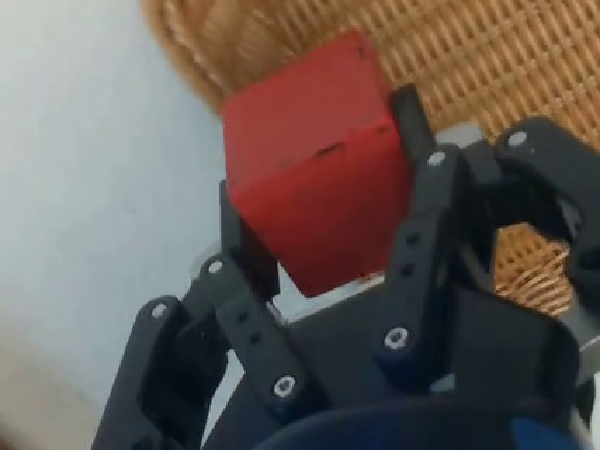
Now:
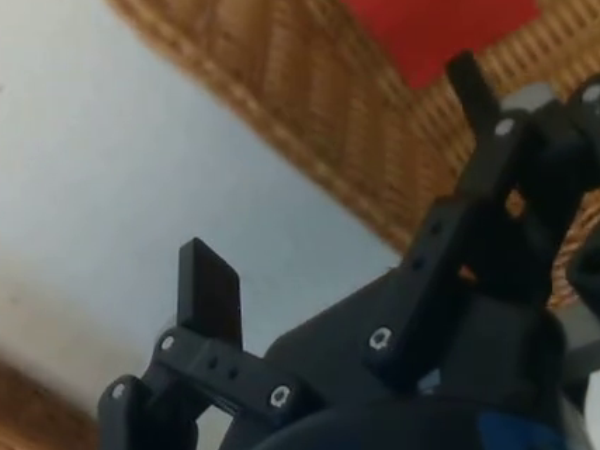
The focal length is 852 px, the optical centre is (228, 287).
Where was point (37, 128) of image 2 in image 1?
[24, 149]
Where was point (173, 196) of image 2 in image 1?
[149, 229]
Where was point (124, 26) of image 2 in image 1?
[131, 57]
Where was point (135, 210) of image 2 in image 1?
[109, 240]
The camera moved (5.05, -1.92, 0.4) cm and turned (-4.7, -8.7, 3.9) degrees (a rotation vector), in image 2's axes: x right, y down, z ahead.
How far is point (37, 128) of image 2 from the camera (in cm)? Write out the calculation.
In image 1: (24, 149)
Lens distortion: small
With the camera's turn undone = (24, 149) rotated by (4.7, 8.7, -3.9) degrees = (144, 90)
Disparity in x = 144 − 37 = 107 px
Pixels from centre = 144 − 228 = -84 px
Depth = (focal length × move right − pixels from centre × move ahead) / disparity = (852 × 5.05 − (-84) × 0.4) / 107 = (4302.6 − (-33.6)) / 107 = 4336.2 / 107 = 40.5 cm
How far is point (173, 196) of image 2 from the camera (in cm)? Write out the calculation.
In image 1: (149, 229)
Lens distortion: small
With the camera's turn undone = (149, 229) rotated by (4.7, 8.7, -3.9) degrees = (272, 160)
Disparity in x = 272 − 173 = 99 px
Pixels from centre = 272 − 228 = 44 px
Depth = (focal length × move right − pixels from centre × move ahead) / disparity = (852 × 5.05 − 44 × 0.4) / 99 = (4302.6 − 17.6) / 99 = 4285 / 99 = 43.3 cm
